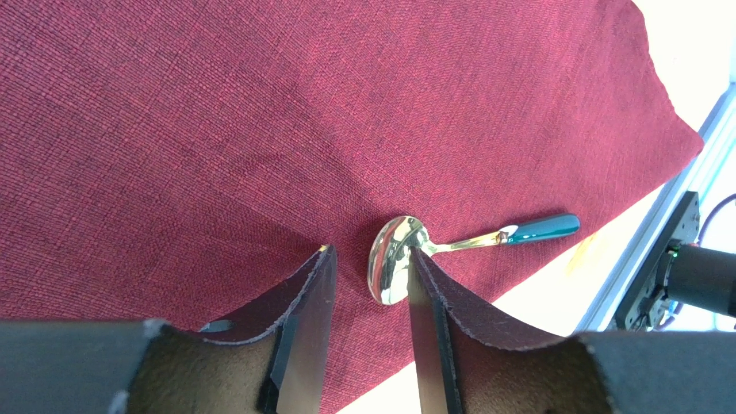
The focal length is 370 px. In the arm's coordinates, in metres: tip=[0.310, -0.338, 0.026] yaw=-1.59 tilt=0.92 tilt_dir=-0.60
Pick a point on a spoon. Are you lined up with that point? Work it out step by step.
Spoon: at (402, 234)
Where the gripper would land if lowered vertically: (351, 250)
Offset right in the picture ≈ 0.020 m
Offset up in the picture ≈ 0.006 m
Picture right, in the arm's axes = (cos(yaw), sin(yaw)) = (cos(-1.59), sin(-1.59)) = (-0.019, -1.000)
Picture up, in the arm's axes = (-sin(yaw), cos(yaw)) = (1.000, -0.019)
Move = offset right × picture right + offset up × picture up = 0.020 × (-0.019, -1.000) + 0.006 × (1.000, -0.019) = (0.006, -0.020) m
Goal = tip + move = (0.310, -0.338) + (0.006, -0.020) = (0.316, -0.358) m
Distance to move = √(0.006² + (-0.020)²) = 0.021 m
Lined up (within 0.02 m)? 0.021 ≥ 0.02, so no
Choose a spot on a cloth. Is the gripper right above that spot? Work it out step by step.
Cloth: at (228, 130)
Where the gripper would land if lowered vertically: (351, 250)
Offset right in the picture ≈ -0.050 m
Offset up in the picture ≈ 0.049 m
Picture right, in the arm's axes = (cos(yaw), sin(yaw)) = (cos(-1.59), sin(-1.59)) = (-0.019, -1.000)
Picture up, in the arm's axes = (-sin(yaw), cos(yaw)) = (1.000, -0.019)
Move = offset right × picture right + offset up × picture up = -0.050 × (-0.019, -1.000) + 0.049 × (1.000, -0.019) = (0.050, 0.049) m
Goal = tip + move = (0.310, -0.338) + (0.050, 0.049) = (0.360, -0.289) m
Distance to move = √(0.050² + 0.049²) = 0.070 m
Lined up (within 0.02 m)? 0.070 ≥ 0.02, so no
